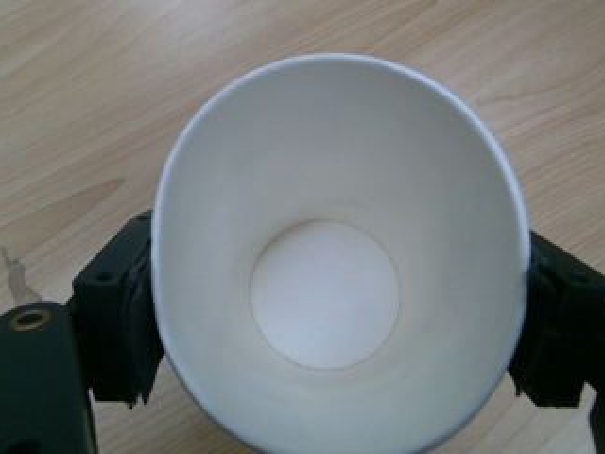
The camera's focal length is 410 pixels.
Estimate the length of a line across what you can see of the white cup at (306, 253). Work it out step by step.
Actual size ≈ 7.0 cm
Edge pixels: (154, 253), (528, 253)
Size in pixels = 528 − 154 = 374 px
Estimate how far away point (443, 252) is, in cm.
9.7
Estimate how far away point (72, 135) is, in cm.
17.4
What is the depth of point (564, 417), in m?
0.15
